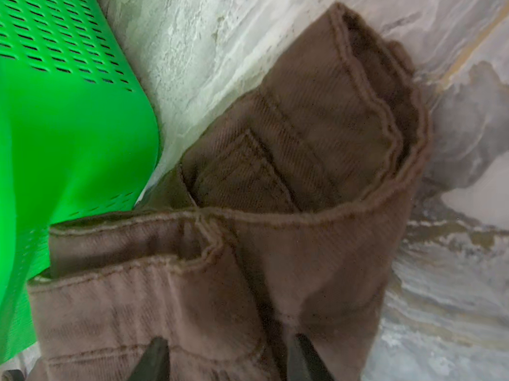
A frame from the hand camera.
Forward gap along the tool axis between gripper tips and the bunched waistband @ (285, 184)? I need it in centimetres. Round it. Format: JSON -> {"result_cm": 5}
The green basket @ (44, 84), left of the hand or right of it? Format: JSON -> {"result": "left"}
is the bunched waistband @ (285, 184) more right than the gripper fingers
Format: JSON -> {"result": true}
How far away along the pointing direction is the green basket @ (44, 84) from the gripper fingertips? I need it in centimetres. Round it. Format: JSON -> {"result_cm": 8}
